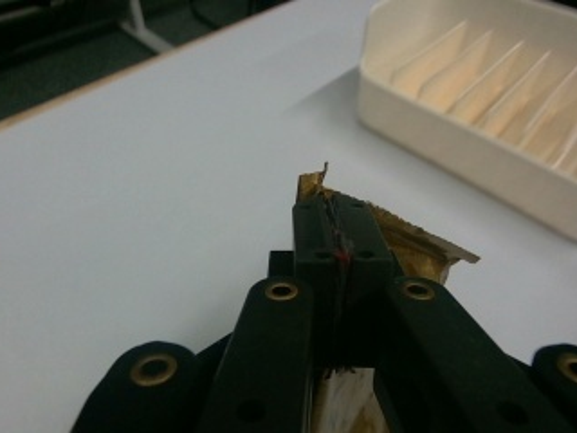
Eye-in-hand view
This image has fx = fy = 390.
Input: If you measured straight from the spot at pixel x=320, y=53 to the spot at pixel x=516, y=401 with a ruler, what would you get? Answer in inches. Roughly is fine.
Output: approx. 17 inches
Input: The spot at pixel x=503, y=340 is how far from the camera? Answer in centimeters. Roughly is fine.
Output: approx. 23 centimeters
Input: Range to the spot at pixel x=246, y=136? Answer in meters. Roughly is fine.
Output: approx. 0.33 meters
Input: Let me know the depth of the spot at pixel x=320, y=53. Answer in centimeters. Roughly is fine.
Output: approx. 43 centimeters
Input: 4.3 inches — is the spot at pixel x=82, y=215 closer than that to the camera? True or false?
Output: false
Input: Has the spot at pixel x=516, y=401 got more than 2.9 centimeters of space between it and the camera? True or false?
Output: true
